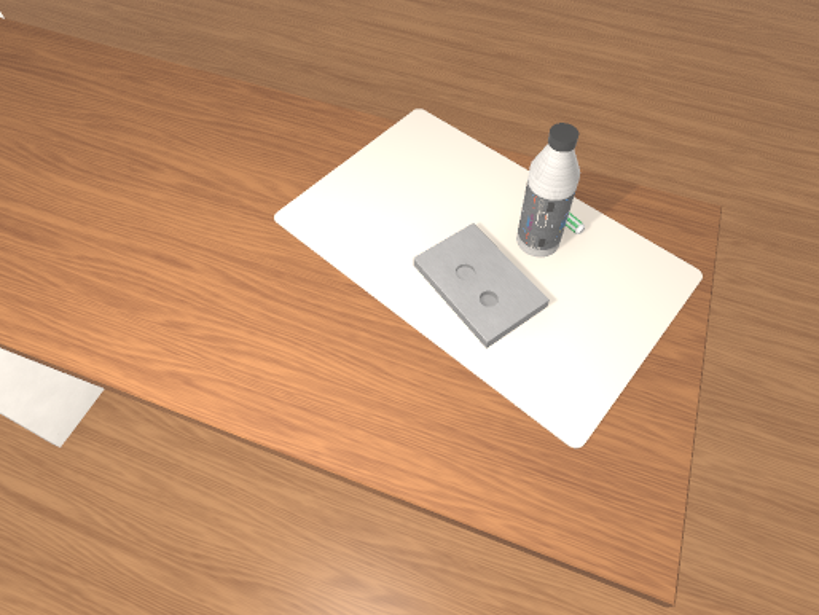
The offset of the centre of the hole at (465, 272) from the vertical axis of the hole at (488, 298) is 0.046 m.
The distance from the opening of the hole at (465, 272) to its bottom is 0.006 m.
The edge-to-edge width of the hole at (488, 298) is 0.022 m.
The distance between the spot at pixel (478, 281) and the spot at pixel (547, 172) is 0.151 m.
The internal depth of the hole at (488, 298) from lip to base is 0.009 m.
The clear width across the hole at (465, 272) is 0.024 m.
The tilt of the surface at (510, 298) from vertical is 90°.
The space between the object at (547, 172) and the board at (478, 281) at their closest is 0.031 m.
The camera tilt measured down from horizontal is 59°.
